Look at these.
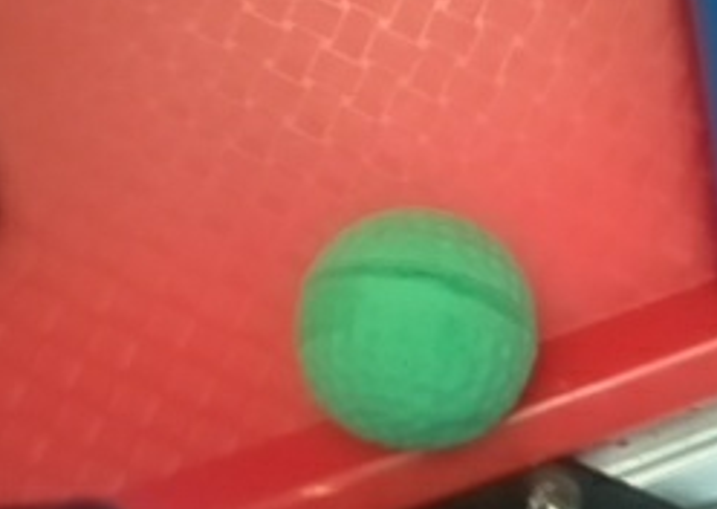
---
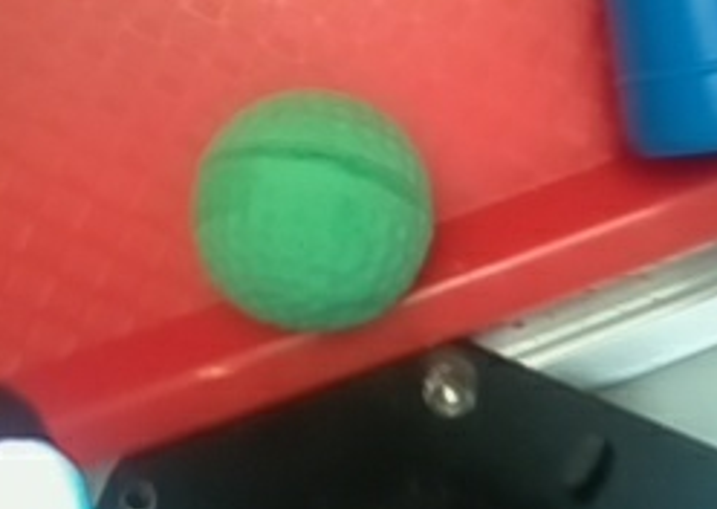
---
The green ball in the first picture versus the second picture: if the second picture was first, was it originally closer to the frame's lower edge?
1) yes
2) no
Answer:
2)
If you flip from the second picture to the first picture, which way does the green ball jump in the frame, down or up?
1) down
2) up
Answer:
1)
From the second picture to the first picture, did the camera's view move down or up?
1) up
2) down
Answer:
1)
